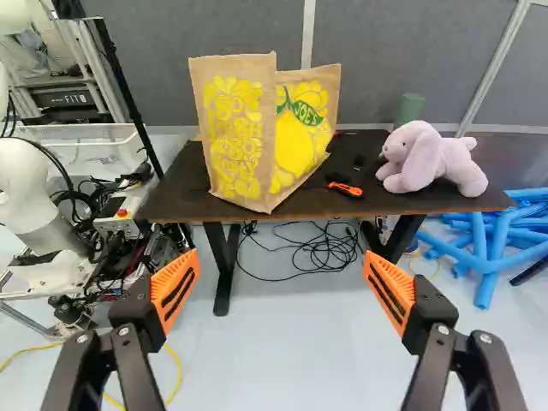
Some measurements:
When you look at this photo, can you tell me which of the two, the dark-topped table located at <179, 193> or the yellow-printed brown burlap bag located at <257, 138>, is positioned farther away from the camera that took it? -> dark-topped table
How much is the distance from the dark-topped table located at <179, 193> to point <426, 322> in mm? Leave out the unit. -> 628
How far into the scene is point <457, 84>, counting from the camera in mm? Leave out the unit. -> 962
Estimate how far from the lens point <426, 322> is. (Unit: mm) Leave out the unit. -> 110
